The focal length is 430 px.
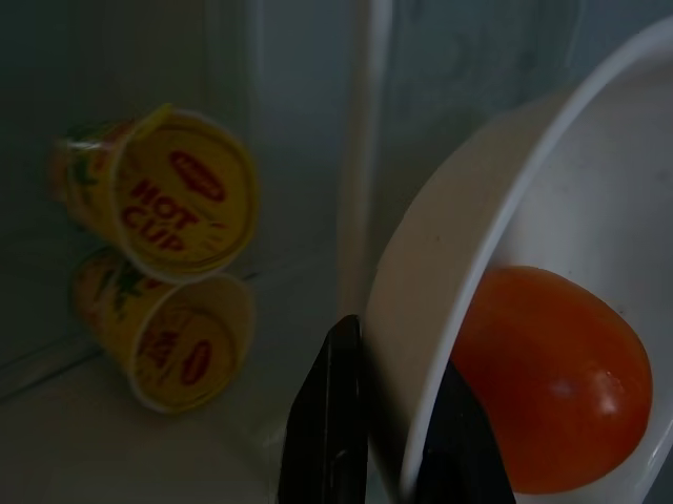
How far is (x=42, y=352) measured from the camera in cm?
28.5

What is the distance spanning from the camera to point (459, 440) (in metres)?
0.06

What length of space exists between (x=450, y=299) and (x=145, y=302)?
0.689 ft

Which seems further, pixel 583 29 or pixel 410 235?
pixel 583 29

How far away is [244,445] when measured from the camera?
0.822 feet

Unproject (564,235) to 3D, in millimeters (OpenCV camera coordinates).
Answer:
(79, -3, 147)

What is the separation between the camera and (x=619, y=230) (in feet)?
0.48

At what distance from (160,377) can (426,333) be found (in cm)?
24.8

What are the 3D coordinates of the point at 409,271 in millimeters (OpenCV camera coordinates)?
(13, 5, 75)

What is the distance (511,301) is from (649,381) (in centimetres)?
3.8

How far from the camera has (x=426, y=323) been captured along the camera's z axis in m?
0.07

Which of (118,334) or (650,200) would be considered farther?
(118,334)

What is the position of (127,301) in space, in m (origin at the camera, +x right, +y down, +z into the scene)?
(-0.118, 0.032, 0.240)

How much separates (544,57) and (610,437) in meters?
0.32

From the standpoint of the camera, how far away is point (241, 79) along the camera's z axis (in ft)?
1.21

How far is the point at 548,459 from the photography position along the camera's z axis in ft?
0.33

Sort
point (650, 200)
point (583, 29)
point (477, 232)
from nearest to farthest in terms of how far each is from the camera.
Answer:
1. point (477, 232)
2. point (650, 200)
3. point (583, 29)

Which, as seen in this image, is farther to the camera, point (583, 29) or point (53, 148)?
point (583, 29)

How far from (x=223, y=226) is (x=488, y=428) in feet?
0.70

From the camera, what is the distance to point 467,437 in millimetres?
64

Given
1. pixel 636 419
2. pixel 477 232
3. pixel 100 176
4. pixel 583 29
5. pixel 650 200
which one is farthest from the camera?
pixel 583 29

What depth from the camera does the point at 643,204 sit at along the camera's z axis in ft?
0.46
